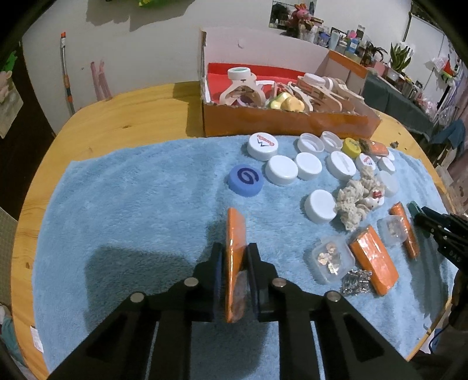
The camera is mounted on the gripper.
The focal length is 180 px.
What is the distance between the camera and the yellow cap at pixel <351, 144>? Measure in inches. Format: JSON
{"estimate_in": 7.8}

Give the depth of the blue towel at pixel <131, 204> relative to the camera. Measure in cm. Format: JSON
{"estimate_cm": 14.4}

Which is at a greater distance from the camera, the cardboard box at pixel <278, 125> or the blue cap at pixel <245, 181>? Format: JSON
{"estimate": "cardboard box"}

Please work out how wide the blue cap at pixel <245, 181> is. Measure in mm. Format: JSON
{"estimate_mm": 31}

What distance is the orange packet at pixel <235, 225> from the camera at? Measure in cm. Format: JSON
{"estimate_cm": 11.4}

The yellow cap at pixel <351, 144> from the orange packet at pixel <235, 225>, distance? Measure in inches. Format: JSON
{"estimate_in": 8.0}

